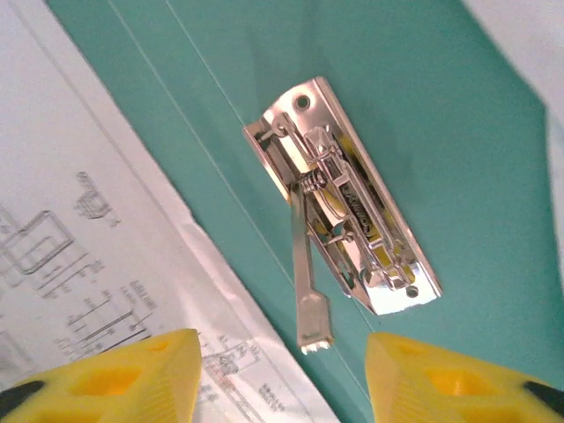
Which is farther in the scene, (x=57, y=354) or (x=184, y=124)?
(x=57, y=354)

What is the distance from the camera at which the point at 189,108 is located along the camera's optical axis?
0.14m

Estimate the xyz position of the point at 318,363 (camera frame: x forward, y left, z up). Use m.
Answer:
(0.169, -0.018, -0.073)

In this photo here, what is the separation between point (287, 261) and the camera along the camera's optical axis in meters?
0.15

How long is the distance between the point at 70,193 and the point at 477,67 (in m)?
0.18

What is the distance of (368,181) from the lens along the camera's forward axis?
0.13 m

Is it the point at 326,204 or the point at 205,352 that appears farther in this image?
the point at 205,352

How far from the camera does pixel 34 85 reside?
0.519 feet

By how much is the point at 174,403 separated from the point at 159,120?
0.11 m

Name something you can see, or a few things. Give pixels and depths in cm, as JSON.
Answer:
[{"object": "folder", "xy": [458, 106], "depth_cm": 11.9}]

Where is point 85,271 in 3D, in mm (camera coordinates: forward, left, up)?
(187, 107, -31)

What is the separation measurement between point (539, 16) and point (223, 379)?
0.20 metres

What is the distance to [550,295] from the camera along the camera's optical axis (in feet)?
0.43

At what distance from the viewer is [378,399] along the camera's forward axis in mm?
83

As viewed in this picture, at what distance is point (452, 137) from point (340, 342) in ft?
0.33

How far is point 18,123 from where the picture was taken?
0.549ft

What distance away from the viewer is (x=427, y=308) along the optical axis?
0.478ft

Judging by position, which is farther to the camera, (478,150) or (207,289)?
(207,289)
